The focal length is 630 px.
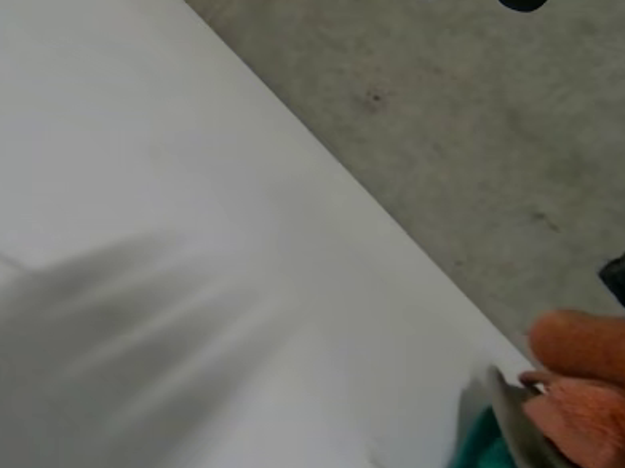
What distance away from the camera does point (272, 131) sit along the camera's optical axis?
23.56 inches

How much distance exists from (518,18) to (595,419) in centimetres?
45.4

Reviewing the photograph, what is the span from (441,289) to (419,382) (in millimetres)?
215

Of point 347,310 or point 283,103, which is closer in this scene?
point 347,310

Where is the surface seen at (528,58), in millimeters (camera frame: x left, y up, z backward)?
(-207, 171, -632)

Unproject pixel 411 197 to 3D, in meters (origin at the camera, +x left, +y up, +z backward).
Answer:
(-0.104, 0.040, -0.692)

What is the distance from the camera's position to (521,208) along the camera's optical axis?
66.1cm

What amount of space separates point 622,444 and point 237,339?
0.170 meters

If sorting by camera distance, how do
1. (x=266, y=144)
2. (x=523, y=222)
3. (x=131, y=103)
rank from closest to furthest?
(x=131, y=103) < (x=266, y=144) < (x=523, y=222)

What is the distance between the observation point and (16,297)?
22.4 centimetres

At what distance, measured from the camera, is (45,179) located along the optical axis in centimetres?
28.4

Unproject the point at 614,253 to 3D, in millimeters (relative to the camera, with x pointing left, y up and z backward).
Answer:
(-286, -17, -643)

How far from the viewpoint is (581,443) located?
28.5 centimetres

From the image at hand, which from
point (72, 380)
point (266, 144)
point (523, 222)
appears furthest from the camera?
point (523, 222)

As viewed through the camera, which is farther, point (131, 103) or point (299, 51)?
point (299, 51)

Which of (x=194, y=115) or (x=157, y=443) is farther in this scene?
(x=194, y=115)

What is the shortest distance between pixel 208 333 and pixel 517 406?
0.628 ft

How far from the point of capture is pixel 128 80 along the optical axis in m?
0.432

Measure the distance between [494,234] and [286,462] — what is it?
1.490 ft

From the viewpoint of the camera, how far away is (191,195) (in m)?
0.379

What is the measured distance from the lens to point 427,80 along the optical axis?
0.664 metres

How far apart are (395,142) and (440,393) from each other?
0.316m

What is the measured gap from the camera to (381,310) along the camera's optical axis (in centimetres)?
47.4
